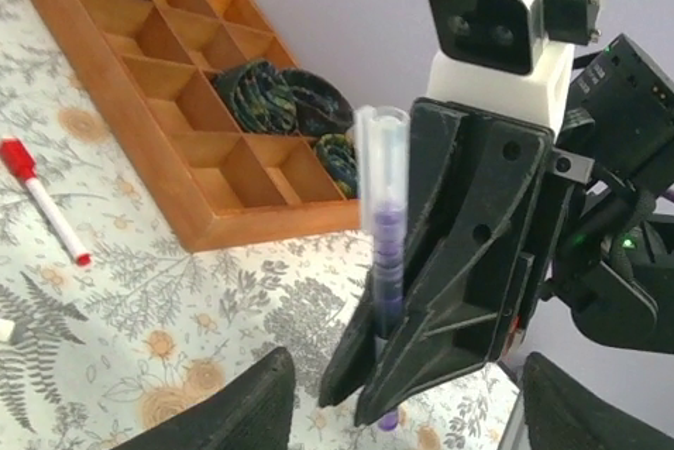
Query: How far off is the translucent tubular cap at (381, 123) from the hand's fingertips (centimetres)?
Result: 6.4 centimetres.
